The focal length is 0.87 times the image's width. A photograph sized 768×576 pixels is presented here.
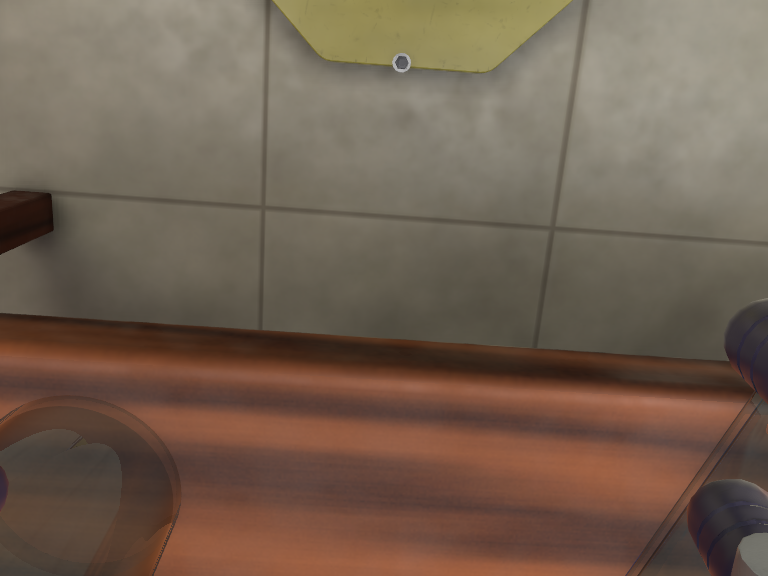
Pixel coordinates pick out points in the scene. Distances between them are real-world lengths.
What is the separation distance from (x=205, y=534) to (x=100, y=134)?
0.83 metres

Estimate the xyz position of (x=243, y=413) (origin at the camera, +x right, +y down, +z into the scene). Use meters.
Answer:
(-0.064, 0.057, 0.306)

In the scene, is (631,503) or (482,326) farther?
(482,326)

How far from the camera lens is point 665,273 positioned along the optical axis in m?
1.07

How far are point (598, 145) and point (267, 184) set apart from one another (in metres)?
0.50

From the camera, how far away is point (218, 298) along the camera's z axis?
42.31 inches

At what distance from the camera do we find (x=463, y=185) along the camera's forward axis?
102.7 centimetres

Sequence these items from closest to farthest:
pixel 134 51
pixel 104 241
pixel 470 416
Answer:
pixel 470 416 < pixel 134 51 < pixel 104 241

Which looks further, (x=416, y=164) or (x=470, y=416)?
(x=416, y=164)

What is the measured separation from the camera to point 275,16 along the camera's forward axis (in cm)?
95.5

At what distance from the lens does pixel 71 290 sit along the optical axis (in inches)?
42.05

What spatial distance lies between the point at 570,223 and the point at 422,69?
0.33 meters

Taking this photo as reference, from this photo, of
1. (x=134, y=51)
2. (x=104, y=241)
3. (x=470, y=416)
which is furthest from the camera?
(x=104, y=241)

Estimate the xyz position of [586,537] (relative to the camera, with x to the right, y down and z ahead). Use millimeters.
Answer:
(99, 121, 327)

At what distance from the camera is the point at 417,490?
319 millimetres

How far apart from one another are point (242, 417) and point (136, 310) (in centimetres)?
84.1

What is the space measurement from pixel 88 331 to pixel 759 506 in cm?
28.2

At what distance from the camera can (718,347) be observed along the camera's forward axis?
43.66 inches

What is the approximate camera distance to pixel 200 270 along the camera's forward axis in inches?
41.78

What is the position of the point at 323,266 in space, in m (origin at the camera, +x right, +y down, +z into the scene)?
(-0.096, -0.034, 1.062)

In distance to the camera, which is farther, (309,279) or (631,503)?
(309,279)

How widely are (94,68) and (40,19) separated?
3.73 inches

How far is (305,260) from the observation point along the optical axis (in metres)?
1.06
